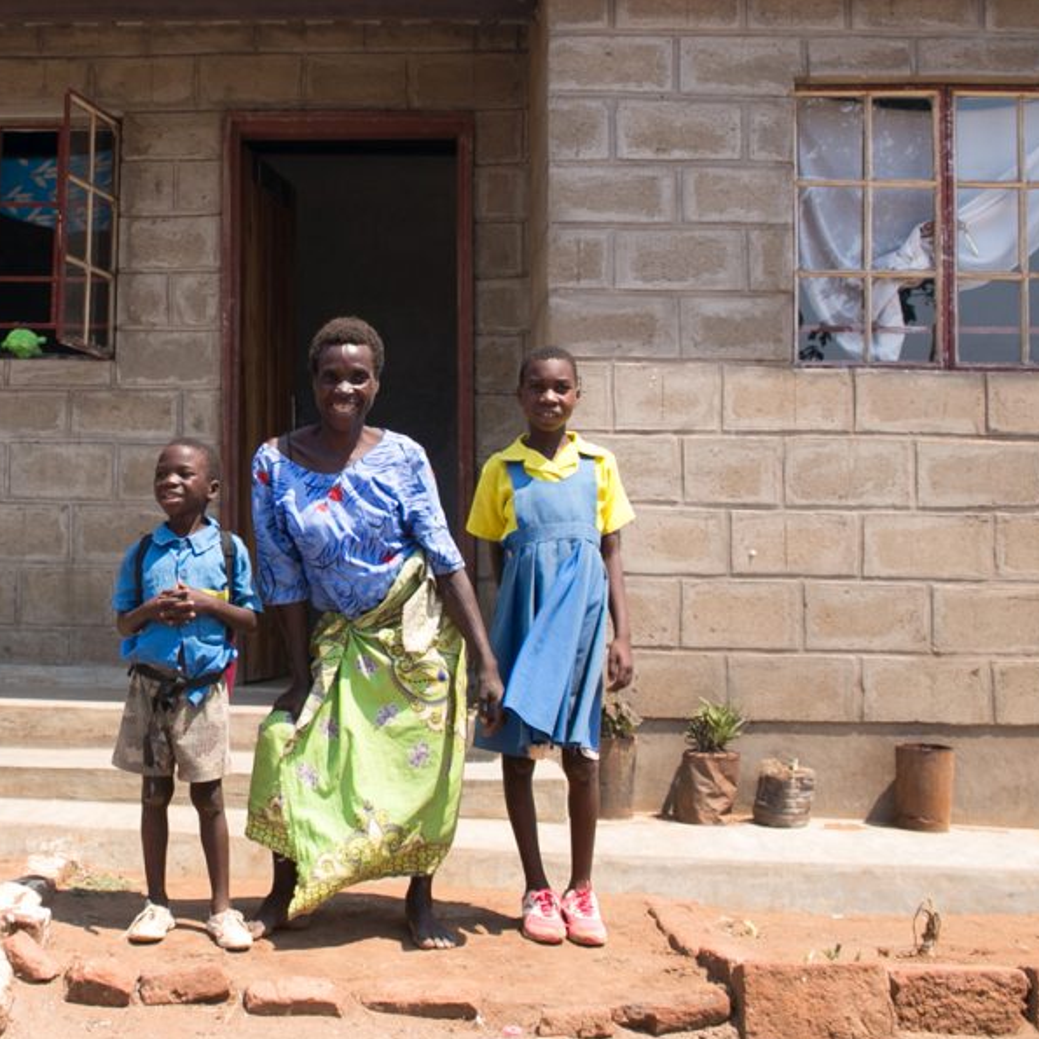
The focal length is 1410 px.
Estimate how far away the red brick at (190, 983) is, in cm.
347.7
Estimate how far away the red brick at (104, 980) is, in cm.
348.2
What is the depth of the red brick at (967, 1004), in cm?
352.7
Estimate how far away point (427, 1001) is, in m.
3.441
